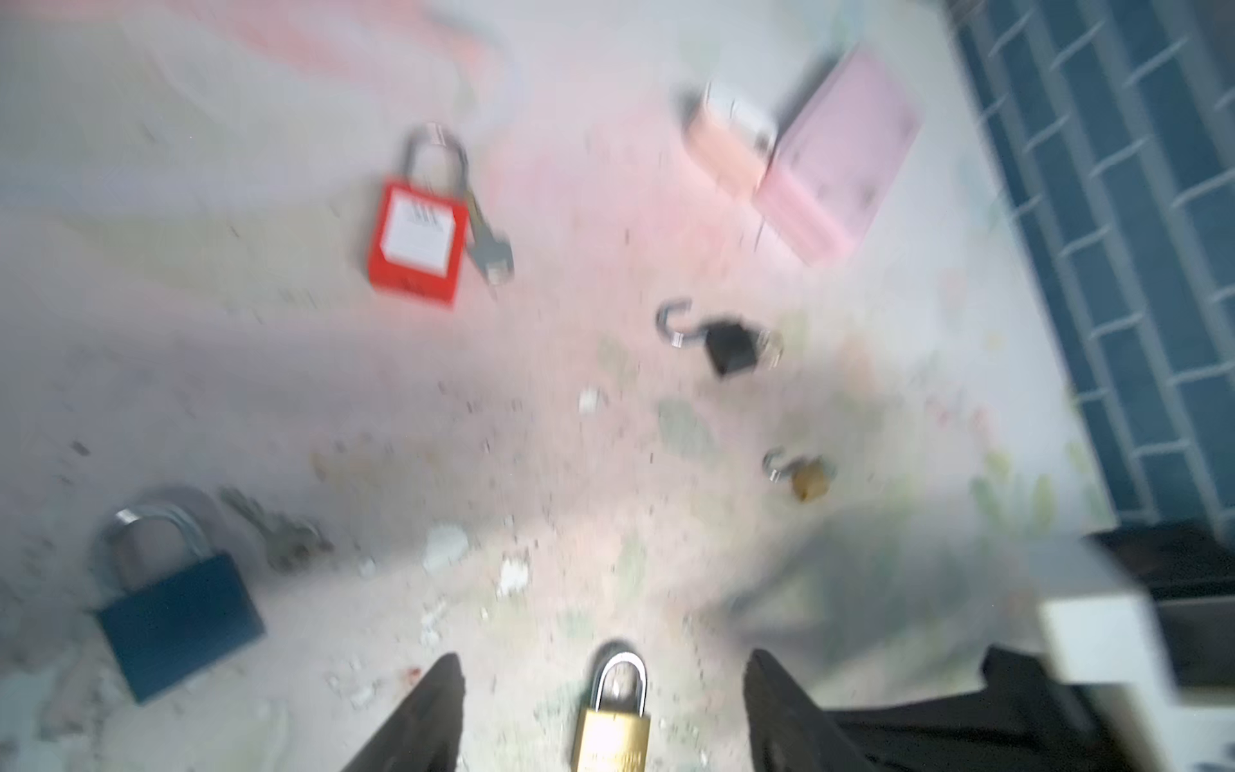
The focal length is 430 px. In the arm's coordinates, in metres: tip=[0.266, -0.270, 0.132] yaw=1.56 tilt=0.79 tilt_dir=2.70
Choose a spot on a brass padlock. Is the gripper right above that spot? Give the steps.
Brass padlock: pixel (611, 724)
Where the gripper would land: (493, 600)
Gap right in the picture ≈ 0.058 m
Gap up in the picture ≈ -0.054 m
Picture right, in the arm's axes = (cos(yaw), sin(yaw)) = (cos(1.56), sin(1.56)) = (0.011, 1.000)
Picture up, in the arm's axes = (-sin(yaw), cos(yaw)) = (-1.000, 0.011)
Move = gap right × picture right + gap up × picture up = 0.058 × (0.011, 1.000) + (-0.054) × (-1.000, 0.011) = (0.055, 0.057) m
Target = tip + move = (0.266, -0.270) + (0.055, 0.057) = (0.321, -0.213) m
Distance to move = √(0.055² + 0.057²) = 0.079 m
Lined up (within 0.02 m)? 0.079 ≥ 0.02, so no
